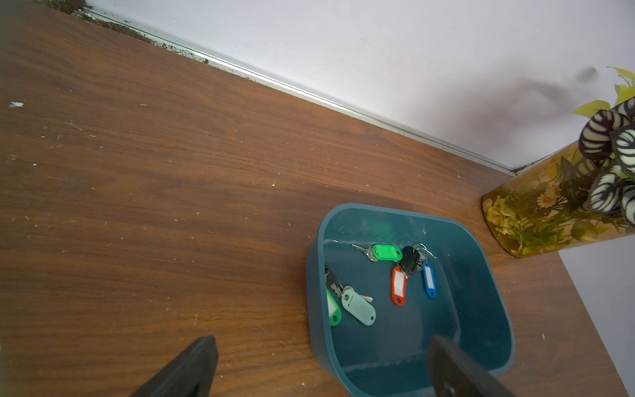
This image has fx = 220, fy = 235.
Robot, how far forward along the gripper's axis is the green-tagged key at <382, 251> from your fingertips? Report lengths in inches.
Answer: 7.4 in
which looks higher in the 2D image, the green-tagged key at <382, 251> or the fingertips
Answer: the green-tagged key at <382, 251>
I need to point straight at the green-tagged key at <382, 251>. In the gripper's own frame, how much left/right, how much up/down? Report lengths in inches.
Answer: right: 3.5 in, then down: 3.7 in
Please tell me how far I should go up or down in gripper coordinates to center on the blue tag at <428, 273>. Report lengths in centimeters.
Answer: down: 12.9 cm
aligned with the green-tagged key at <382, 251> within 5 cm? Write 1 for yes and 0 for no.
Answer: 0
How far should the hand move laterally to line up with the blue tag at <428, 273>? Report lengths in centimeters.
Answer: right: 16.0 cm
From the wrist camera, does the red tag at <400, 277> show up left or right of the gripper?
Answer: right
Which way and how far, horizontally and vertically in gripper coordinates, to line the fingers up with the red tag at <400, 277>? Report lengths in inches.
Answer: right: 4.4 in, then down: 4.7 in
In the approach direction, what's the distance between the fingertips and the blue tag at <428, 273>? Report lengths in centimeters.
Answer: 18.9 cm
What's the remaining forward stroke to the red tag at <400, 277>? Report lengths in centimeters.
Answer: 16.9 cm
